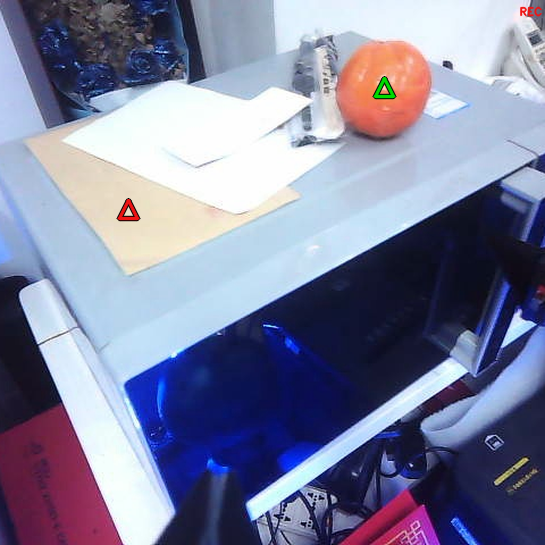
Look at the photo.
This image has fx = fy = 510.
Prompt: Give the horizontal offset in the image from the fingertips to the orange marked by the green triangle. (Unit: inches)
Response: right by 3.8

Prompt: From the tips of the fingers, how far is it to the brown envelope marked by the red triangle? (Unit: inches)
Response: 12.7

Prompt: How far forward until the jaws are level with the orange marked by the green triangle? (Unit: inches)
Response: 14.1

